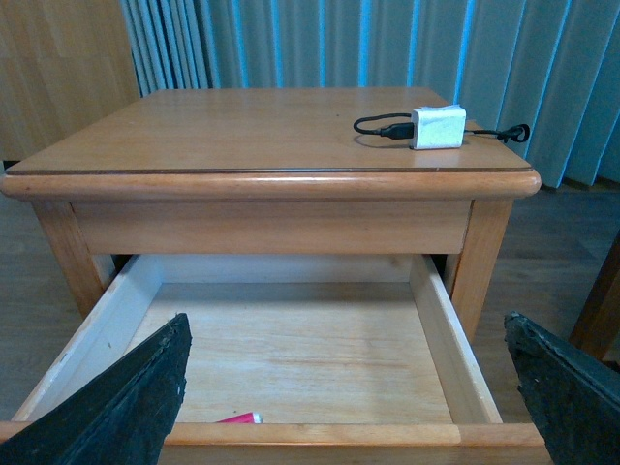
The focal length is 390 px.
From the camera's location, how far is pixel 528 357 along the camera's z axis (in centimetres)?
9.1

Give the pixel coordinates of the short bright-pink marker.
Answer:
[237,418]

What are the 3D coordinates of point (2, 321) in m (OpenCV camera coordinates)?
(-0.707, 0.193, 0.877)

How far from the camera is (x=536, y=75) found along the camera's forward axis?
112.0cm

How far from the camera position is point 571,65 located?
3.610ft

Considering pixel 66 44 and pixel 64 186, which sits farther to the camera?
pixel 66 44

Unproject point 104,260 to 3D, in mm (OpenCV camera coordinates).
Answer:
(-219, 24, 407)

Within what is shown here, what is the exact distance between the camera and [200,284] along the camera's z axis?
510 millimetres

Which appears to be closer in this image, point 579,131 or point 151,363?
point 151,363

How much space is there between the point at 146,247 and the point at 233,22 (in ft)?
3.268

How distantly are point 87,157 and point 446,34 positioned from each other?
3.511 feet

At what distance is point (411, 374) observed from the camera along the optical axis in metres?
0.386

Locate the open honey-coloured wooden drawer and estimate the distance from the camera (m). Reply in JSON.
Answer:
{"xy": [436, 329], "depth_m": 0.394}

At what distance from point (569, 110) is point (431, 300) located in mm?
1077

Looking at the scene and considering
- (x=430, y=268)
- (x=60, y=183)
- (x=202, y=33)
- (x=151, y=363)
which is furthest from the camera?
(x=202, y=33)

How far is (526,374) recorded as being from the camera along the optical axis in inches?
3.61

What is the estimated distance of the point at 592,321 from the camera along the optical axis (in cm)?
59.9

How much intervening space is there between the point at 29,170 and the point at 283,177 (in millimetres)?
229

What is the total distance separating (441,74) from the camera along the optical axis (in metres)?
1.153
